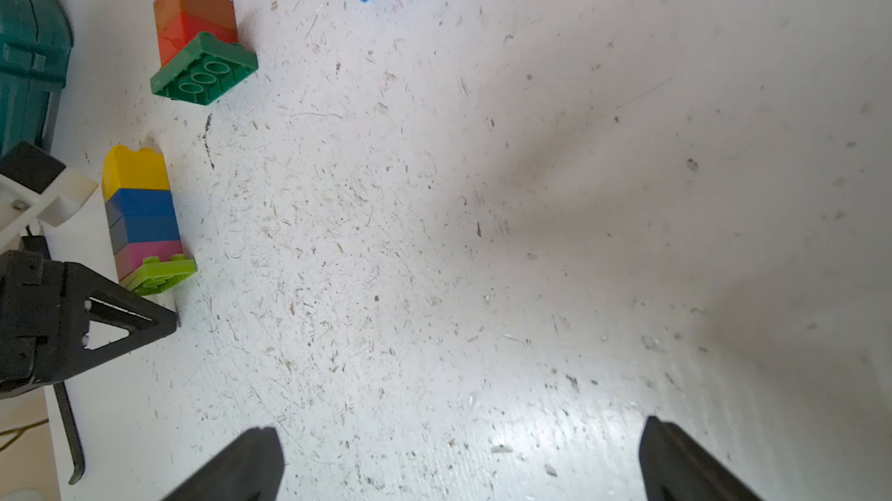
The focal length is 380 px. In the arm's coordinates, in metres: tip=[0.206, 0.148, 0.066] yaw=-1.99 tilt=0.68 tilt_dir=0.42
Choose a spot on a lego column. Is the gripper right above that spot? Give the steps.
Lego column: pixel (152, 262)
Going straight down, the gripper lands at: (537, 371)
Error right in the image ≈ -0.270 m
Error up in the image ≈ 0.029 m
Image right, in the arm's axes = (cos(yaw), sin(yaw)) = (cos(-1.99), sin(-1.99)) = (-0.407, -0.913)
Image up, in the arm's axes = (-sin(yaw), cos(yaw)) = (0.913, -0.407)
Move = error right × image right + error up × image up = -0.270 × (-0.407, -0.913) + 0.029 × (0.913, -0.407) = (0.136, 0.235) m
Goal = tip + move = (0.206, 0.148) + (0.136, 0.235) = (0.342, 0.383) m
Length of the move = √(0.136² + 0.235²) = 0.272 m
Lined up (within 0.02 m)? 0.272 ≥ 0.02, so no
